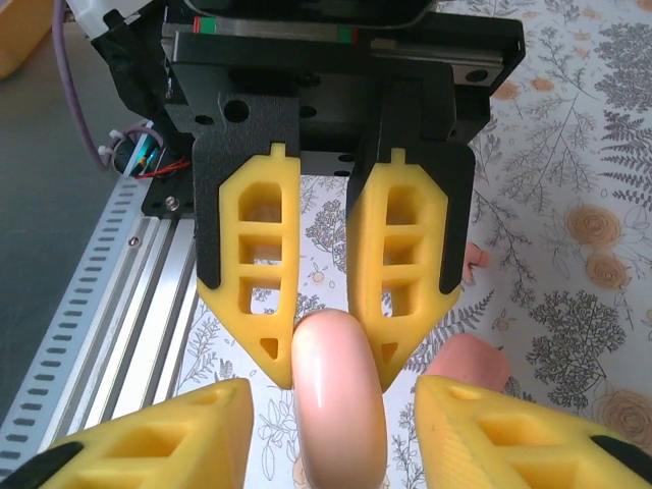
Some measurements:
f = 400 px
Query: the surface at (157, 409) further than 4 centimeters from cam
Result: yep
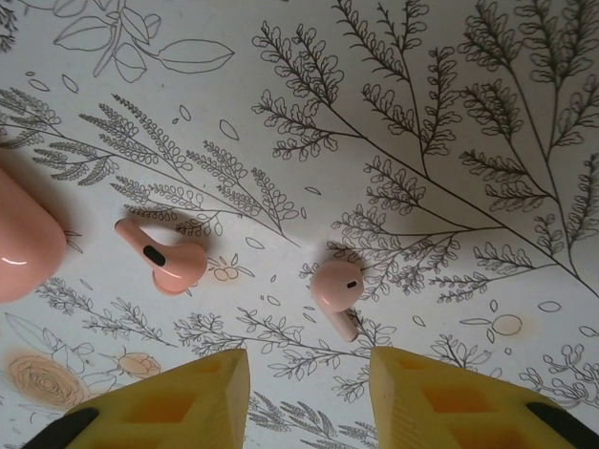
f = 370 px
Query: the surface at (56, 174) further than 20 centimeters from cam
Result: nope
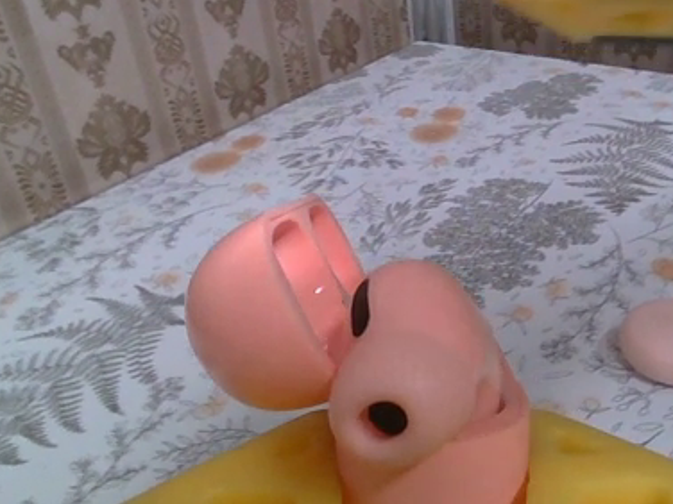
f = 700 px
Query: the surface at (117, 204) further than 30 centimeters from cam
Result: yep
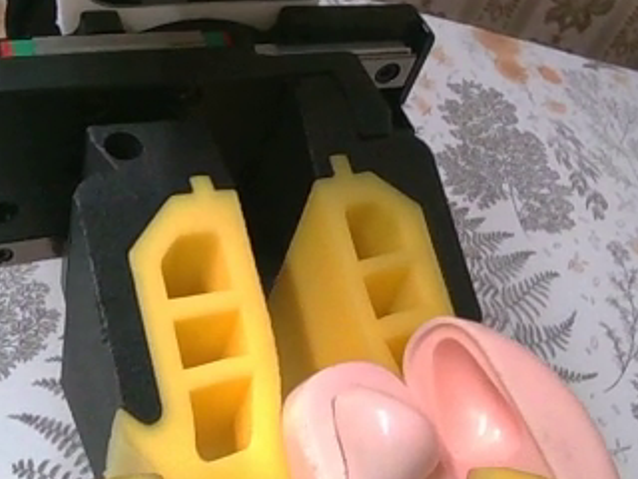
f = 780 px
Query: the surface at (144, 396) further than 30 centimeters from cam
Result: nope
